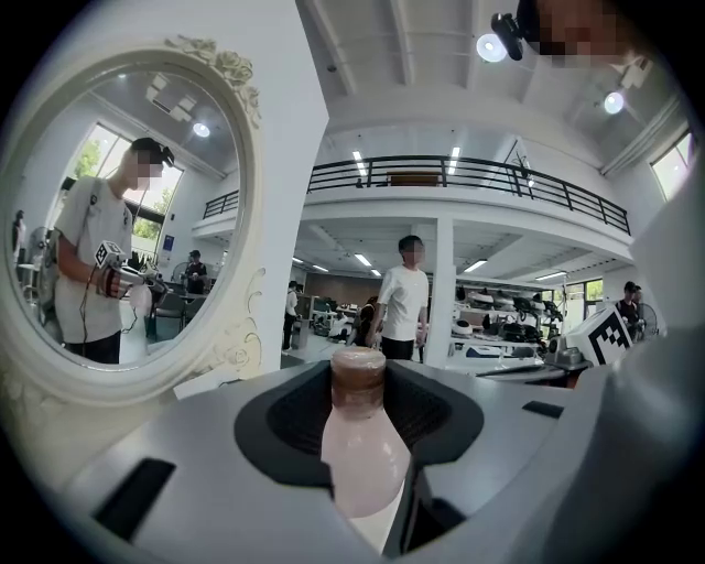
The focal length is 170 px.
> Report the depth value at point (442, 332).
186cm
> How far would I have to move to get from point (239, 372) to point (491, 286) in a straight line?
298cm
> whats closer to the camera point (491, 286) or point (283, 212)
point (283, 212)
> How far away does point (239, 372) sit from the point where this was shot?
32cm
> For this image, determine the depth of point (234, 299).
32cm
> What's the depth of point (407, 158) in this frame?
236cm
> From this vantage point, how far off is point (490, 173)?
210cm
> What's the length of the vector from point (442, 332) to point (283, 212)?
209cm
